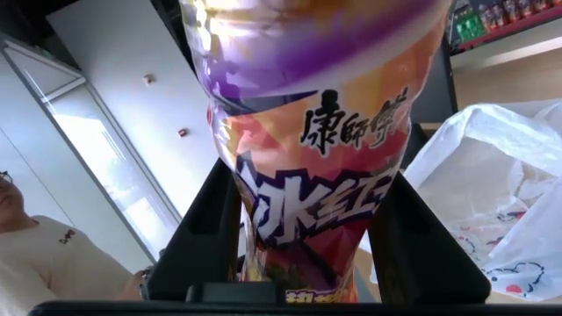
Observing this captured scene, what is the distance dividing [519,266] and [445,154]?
0.748 feet

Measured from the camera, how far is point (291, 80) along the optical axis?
0.189 feet

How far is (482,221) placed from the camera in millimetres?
424

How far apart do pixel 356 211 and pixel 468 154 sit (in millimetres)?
507

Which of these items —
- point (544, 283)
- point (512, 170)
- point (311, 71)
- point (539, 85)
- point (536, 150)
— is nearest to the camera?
point (311, 71)

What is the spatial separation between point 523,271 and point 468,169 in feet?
0.78

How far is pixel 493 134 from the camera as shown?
16.34 inches

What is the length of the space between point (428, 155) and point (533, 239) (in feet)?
0.68

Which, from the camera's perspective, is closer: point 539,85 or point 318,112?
point 318,112

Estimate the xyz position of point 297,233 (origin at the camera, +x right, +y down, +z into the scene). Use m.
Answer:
(0.005, 0.022, 0.084)

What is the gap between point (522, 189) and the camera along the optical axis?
41.4cm

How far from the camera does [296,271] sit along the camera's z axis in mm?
92

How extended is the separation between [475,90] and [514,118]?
413 millimetres

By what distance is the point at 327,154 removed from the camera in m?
0.07

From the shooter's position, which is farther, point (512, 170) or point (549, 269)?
point (512, 170)

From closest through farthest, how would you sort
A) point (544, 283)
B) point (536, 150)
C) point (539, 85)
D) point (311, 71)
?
point (311, 71) → point (544, 283) → point (536, 150) → point (539, 85)

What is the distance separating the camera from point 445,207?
49.3 centimetres

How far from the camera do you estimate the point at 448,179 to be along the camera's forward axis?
501 millimetres

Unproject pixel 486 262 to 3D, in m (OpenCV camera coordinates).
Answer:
(0.261, 0.132, 0.362)

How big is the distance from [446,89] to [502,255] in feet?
1.07

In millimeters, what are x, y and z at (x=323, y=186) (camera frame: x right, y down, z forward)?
(11, 7, 75)

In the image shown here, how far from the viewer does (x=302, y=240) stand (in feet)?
0.28

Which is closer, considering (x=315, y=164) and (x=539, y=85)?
(x=315, y=164)
